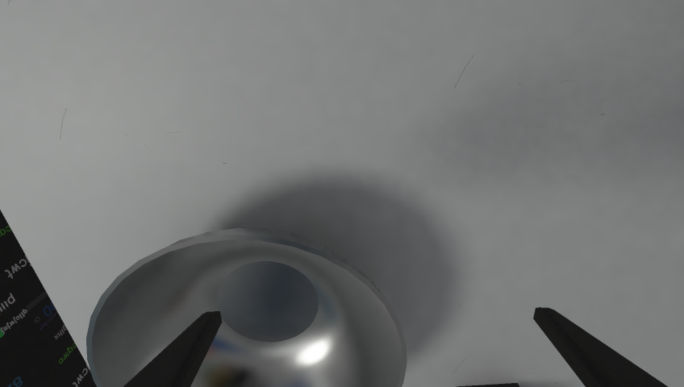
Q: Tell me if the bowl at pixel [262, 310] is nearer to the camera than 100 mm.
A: nope
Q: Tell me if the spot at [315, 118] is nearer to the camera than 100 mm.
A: nope
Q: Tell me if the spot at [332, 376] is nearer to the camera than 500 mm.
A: yep
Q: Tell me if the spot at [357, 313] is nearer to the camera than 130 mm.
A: nope
